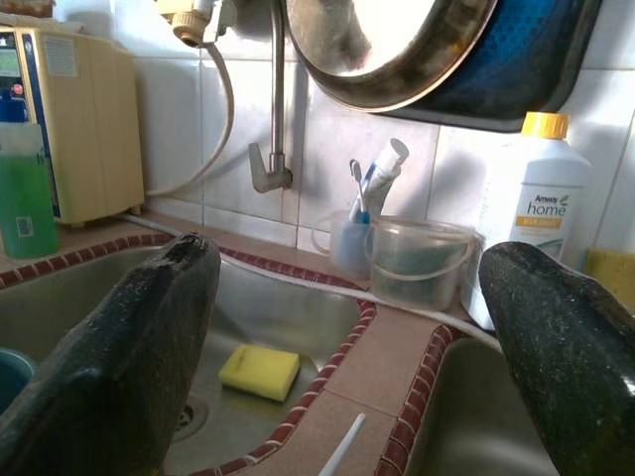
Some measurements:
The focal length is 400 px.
Input: How broad is the yellow sponge at (261, 371) (mm)? Roughly is fine. Format: JSON
Output: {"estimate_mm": 64}
Input: Actual length of the yellow sponge at (261, 371), please. Answer in mm. Roughly is fine. Format: JSON
Output: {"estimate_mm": 95}
Input: Could you work out the distance between the beige appliance at (73, 79) and the green soap bottle at (27, 225) (mm)? Roughly is fine. Format: JSON
Output: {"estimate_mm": 215}
Input: So how far away from us is the yellow sponge at (261, 371) in this picture (mm)? Roughly is fine. Format: JSON
Output: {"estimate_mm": 537}
Input: the depth at the green soap bottle (mm)? Roughly is fine. Format: JSON
Output: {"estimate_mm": 509}
